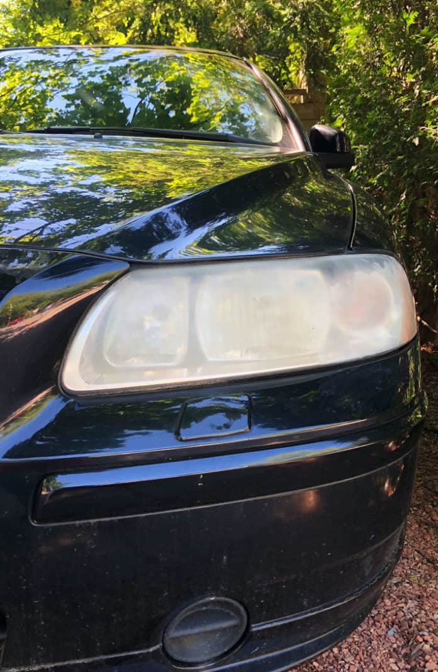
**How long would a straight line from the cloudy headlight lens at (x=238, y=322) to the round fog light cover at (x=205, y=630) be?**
Roughly 0.48 m.

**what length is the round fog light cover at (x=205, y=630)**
Roughly 0.14 m.

